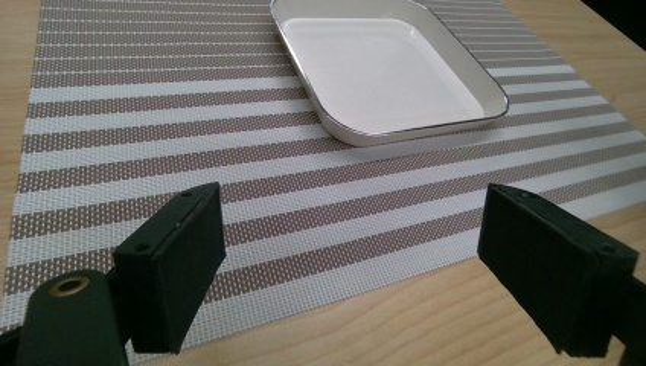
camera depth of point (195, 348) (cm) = 12.7
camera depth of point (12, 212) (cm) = 13.9
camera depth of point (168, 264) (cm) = 6.6
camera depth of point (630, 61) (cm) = 37.6
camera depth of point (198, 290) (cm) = 8.1
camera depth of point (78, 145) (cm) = 16.2
